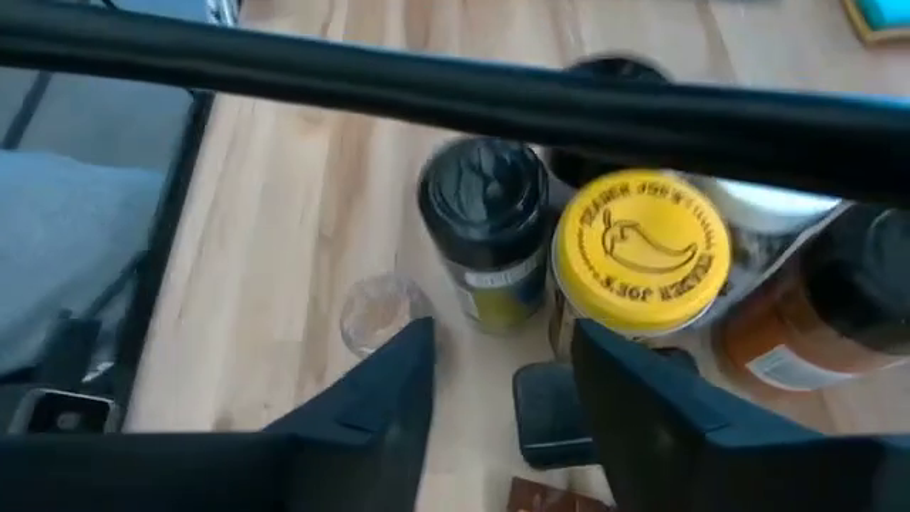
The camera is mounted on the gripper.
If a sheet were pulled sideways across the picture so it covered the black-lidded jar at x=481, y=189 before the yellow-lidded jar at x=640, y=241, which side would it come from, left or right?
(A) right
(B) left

B

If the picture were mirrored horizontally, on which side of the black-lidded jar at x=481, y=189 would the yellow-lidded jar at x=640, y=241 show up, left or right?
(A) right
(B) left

B

